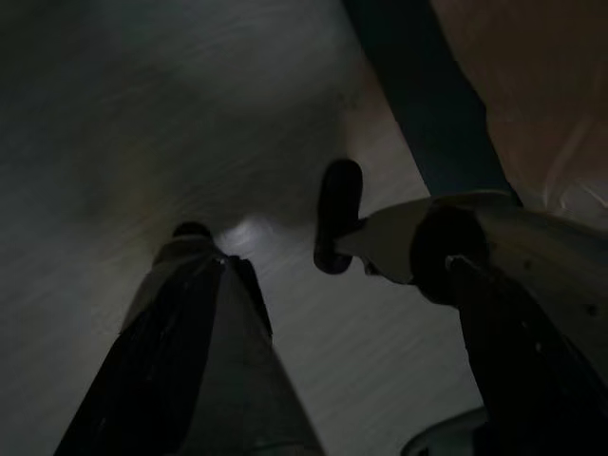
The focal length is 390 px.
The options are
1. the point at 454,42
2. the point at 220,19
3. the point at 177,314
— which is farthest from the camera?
the point at 220,19

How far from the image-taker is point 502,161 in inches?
16.45

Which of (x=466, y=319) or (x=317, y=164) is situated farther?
(x=317, y=164)

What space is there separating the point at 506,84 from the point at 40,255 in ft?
1.99

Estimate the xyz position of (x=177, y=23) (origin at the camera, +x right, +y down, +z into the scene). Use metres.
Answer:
(-0.177, -0.278, 0.524)

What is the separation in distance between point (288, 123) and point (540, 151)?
34.8cm

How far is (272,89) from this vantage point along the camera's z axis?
57.4 centimetres

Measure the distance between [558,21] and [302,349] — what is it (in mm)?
559

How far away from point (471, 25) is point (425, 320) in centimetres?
52.9

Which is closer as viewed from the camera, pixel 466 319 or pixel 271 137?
pixel 466 319

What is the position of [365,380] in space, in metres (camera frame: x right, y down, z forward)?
(0.107, 0.282, 0.710)

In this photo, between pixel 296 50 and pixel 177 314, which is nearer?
pixel 177 314

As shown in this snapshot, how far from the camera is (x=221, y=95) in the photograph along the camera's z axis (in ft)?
1.83

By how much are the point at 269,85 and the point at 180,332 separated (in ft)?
1.79

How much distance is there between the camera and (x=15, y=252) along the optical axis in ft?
1.71

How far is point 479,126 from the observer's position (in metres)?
0.43

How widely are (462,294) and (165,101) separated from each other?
0.53 metres

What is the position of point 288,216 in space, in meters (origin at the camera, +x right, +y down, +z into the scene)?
(-0.030, -0.018, 0.625)

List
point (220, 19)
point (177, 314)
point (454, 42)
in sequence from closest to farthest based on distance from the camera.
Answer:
point (177, 314), point (454, 42), point (220, 19)

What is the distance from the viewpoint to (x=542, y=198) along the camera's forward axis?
37.7 centimetres

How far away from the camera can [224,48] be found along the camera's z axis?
54.4cm

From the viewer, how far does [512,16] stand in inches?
12.56

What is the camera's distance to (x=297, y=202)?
623 millimetres
